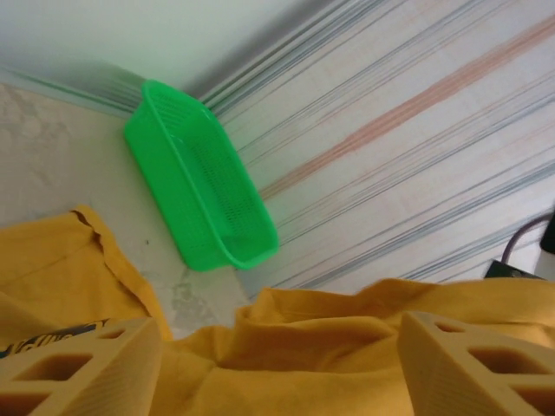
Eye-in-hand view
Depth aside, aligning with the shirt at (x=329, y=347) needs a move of 1.0 inches to the right and 2.2 inches down.
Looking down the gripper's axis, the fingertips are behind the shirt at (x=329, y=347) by 1.7 inches.
